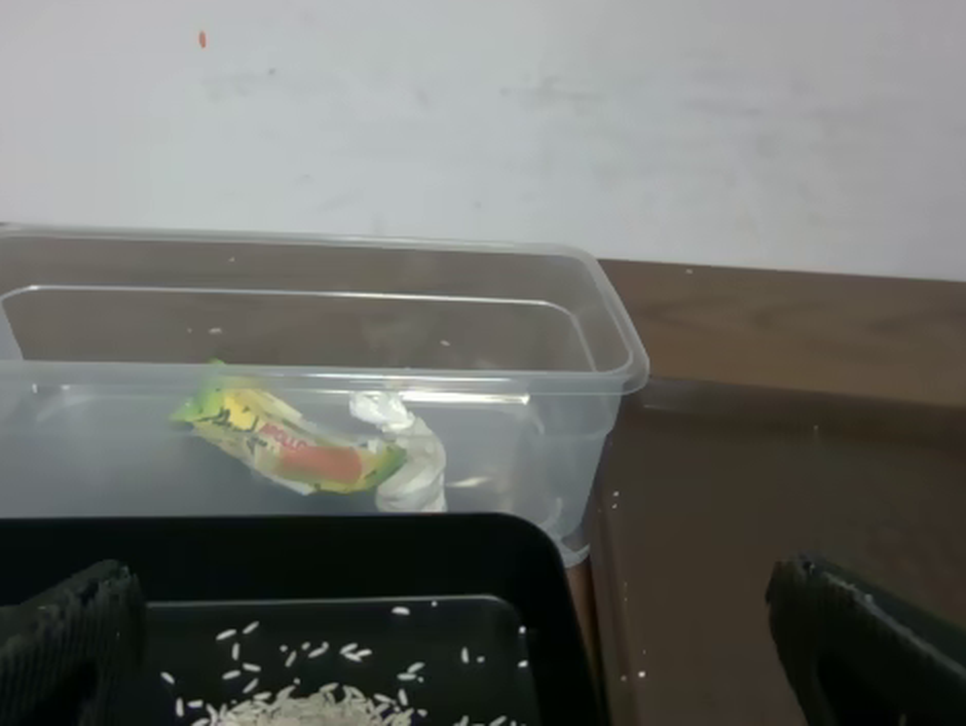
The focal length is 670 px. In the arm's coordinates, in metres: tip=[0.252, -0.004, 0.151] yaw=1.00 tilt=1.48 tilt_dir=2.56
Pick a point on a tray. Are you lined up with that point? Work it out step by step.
Tray: pixel (948, 500)
Where the gripper would land if it went straight down: below the image
Offset right in the image: about 0.288 m
Offset up in the image: about 0.205 m
Image right, in the arm's axes = (cos(yaw), sin(yaw)) = (cos(1.00), sin(1.00)) = (0.540, 0.841)
Image up, in the arm's axes = (-sin(yaw), cos(yaw)) = (-0.841, 0.540)
Move = offset right * image right + offset up * image up = 0.288 * (0.540, 0.841) + 0.205 * (-0.841, 0.540) = (-0.017, 0.353) m
New position = tip + move = (0.252, -0.004) + (-0.017, 0.353) = (0.235, 0.349) m
Distance to move = sqrt((-0.017)^2 + 0.353^2) = 0.353 m
Lined up (within 0.02 m)? 0.353 >= 0.02, so no
